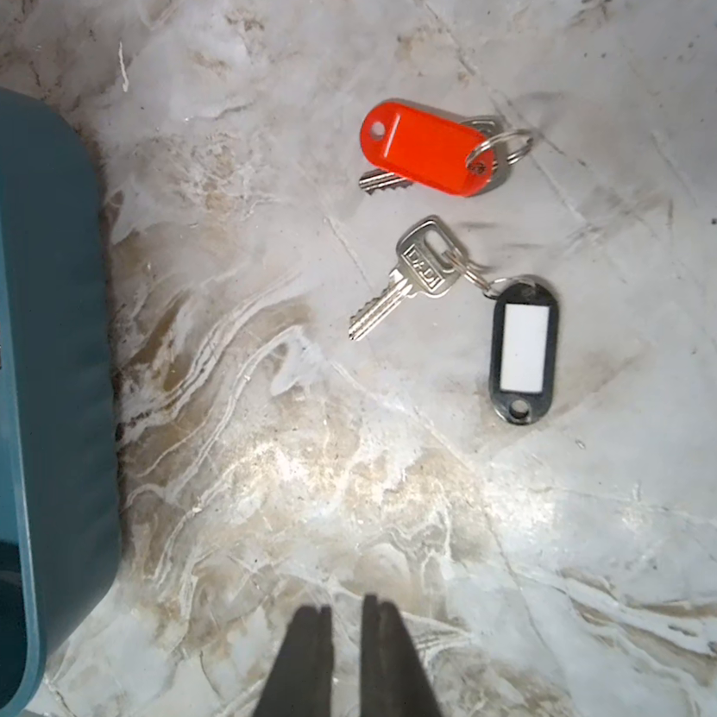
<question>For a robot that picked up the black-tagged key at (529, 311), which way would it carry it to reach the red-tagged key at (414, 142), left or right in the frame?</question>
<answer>Left.</answer>
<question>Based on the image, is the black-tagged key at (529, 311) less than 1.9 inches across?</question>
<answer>Yes.</answer>
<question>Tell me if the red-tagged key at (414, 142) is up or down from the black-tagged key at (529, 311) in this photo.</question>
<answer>Up.</answer>
